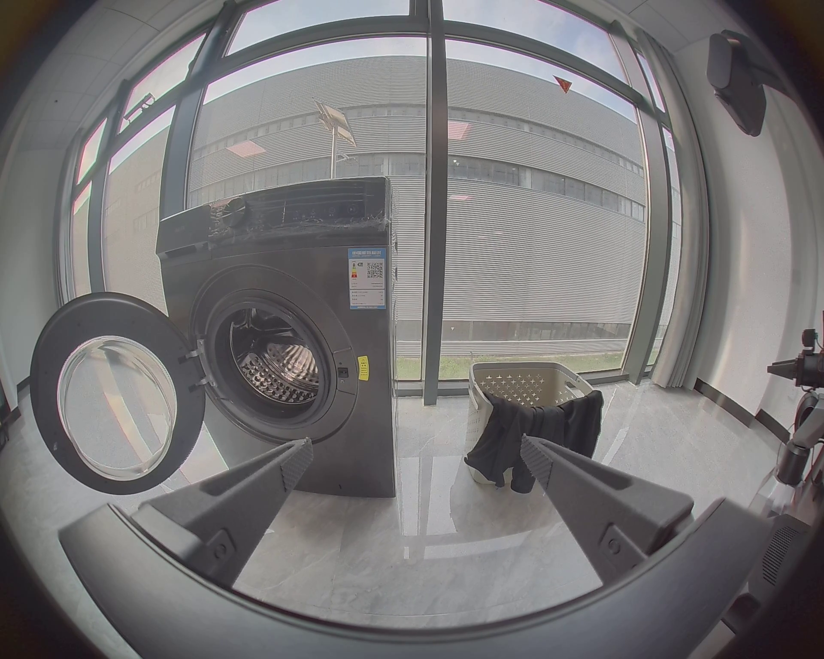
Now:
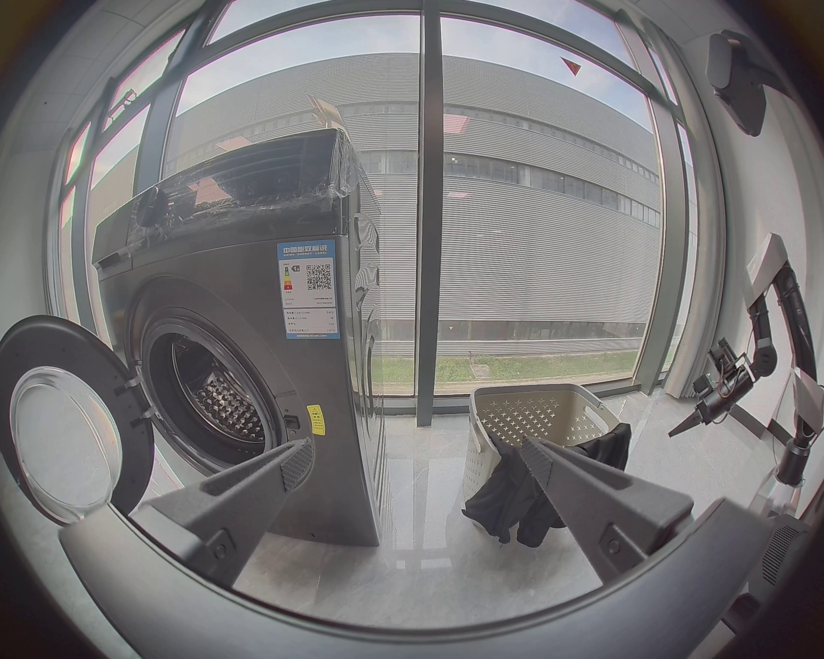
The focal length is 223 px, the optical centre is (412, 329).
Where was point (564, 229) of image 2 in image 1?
[552, 234]
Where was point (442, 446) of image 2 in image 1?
[446, 421]
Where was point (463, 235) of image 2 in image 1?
[466, 237]
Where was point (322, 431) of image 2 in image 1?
[366, 377]
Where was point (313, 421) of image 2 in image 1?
[360, 369]
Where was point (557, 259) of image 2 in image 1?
[546, 260]
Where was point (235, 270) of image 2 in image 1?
[315, 264]
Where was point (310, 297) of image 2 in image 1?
[368, 282]
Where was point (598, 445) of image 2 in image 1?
[572, 405]
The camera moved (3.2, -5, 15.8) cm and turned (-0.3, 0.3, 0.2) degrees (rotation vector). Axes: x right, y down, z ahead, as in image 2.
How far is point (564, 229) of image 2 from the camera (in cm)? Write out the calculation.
In image 1: (552, 234)
Lens distortion: too large to triangulate
Depth ≈ 83.9 cm
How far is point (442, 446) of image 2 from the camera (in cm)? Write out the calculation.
In image 1: (446, 421)
Lens distortion: too large to triangulate
Depth ≈ 83.6 cm
